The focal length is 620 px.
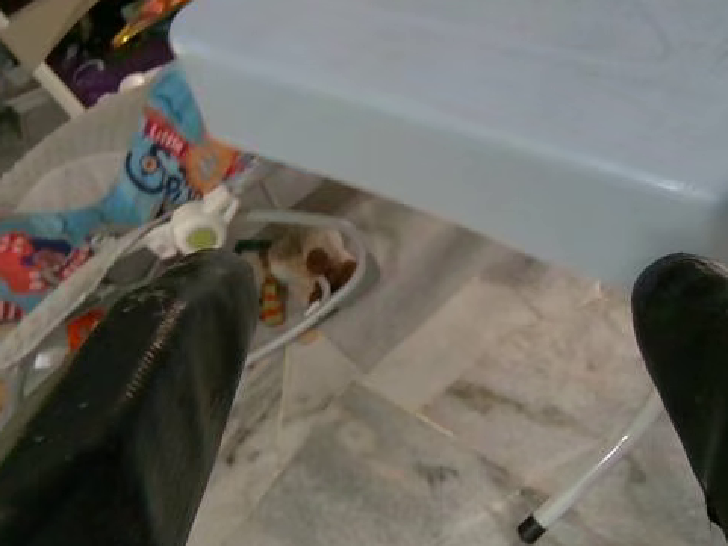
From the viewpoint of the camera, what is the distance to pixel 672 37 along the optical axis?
0.158 m

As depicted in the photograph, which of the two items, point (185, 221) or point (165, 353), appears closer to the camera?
point (165, 353)

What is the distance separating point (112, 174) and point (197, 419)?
105.9 centimetres

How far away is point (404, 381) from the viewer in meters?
0.951

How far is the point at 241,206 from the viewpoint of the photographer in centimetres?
80.5

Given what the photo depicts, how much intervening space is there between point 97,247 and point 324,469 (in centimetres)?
50.7

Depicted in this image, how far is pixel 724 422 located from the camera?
0.237 feet

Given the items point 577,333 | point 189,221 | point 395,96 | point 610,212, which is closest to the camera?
point 610,212

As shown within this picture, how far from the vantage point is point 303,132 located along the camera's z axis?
202mm

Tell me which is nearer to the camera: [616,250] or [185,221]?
[616,250]

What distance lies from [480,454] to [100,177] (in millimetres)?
745

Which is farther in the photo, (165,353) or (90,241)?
(90,241)

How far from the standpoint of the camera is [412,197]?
190 millimetres

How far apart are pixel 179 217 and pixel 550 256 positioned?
0.673 metres

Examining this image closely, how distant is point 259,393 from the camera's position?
0.992 meters

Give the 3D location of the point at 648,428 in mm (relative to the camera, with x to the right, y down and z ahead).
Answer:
(388, 213, 825)

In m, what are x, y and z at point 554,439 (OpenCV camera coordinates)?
(0.265, 0.231, 0.851)

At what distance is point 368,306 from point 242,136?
82.9 centimetres

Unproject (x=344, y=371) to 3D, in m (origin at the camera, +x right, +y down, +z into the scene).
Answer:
(-0.030, 0.153, 0.985)

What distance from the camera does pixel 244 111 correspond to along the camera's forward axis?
216 millimetres

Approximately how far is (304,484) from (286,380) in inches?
6.70

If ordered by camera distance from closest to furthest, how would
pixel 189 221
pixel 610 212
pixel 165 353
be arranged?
pixel 165 353 → pixel 610 212 → pixel 189 221

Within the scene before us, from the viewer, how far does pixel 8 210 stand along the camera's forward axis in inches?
40.85
